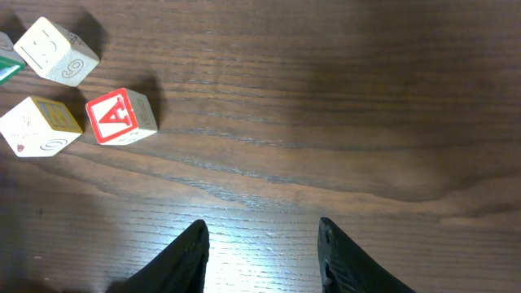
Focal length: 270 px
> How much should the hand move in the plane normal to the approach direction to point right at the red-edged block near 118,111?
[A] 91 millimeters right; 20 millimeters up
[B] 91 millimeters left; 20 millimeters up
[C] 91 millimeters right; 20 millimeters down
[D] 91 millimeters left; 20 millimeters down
B
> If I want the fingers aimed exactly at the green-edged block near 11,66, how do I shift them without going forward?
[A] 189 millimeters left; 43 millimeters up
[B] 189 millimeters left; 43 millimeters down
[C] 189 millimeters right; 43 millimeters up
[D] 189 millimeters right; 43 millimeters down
A
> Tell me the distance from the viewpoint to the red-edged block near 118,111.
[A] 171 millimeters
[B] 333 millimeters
A
